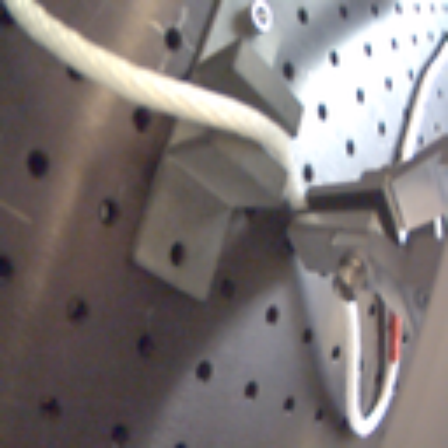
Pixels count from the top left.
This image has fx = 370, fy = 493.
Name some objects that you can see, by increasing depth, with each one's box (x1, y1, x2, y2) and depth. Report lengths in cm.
white rope: [4, 0, 304, 206]; 8.9 cm
gray metal bracket: [196, 38, 304, 136]; 10.1 cm
gray metal bracket: [133, 133, 287, 301]; 11.6 cm
white rope: [343, 301, 399, 438]; 18.1 cm

